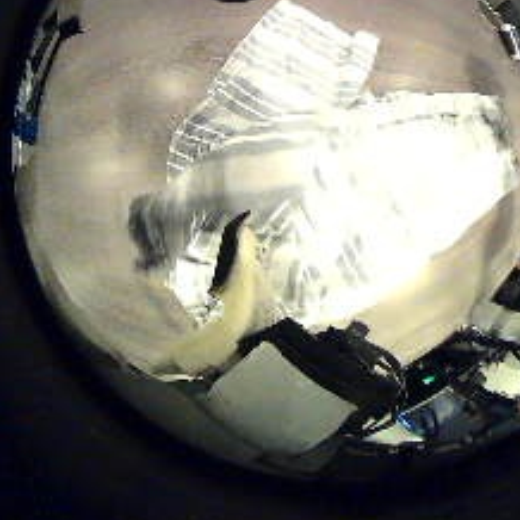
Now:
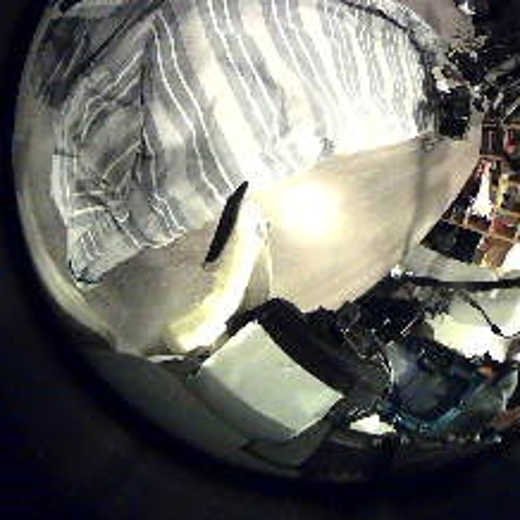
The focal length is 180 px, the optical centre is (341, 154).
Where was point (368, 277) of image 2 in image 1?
[438, 332]
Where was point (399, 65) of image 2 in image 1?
[478, 156]
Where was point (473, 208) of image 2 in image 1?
out of view
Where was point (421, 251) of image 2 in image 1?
[487, 307]
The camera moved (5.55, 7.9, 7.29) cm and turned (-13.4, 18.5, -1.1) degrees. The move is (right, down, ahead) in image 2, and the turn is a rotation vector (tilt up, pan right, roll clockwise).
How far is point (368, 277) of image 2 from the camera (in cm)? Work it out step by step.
In image 1: (438, 332)
Lens distortion: too large to triangulate
Depth ≈ 32.0 cm
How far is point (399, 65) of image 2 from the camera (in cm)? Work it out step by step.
In image 1: (478, 156)
Lens distortion: too large to triangulate
Depth ≈ 26.7 cm
